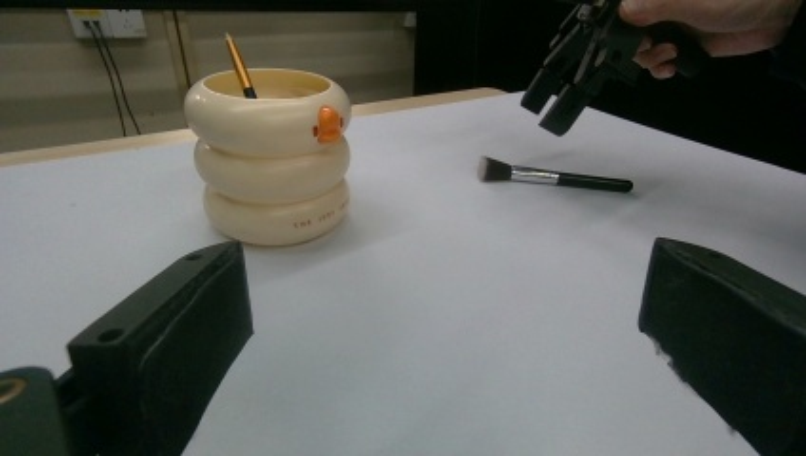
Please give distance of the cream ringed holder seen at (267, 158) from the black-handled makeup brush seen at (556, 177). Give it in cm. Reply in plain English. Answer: The estimated distance from the black-handled makeup brush seen at (556, 177) to the cream ringed holder seen at (267, 158) is 27.0 cm.
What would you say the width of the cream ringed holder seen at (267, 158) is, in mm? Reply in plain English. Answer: The real width of the cream ringed holder seen at (267, 158) is roughly 96 mm.
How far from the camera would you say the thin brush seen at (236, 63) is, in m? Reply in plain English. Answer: Measured from the camera, the thin brush seen at (236, 63) is 0.280 m away.
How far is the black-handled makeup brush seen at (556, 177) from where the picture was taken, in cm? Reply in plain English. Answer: From the viewpoint of this photo, the black-handled makeup brush seen at (556, 177) is 39.3 cm away.
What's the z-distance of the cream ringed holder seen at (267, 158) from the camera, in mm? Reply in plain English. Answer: The depth of the cream ringed holder seen at (267, 158) is 247 mm.
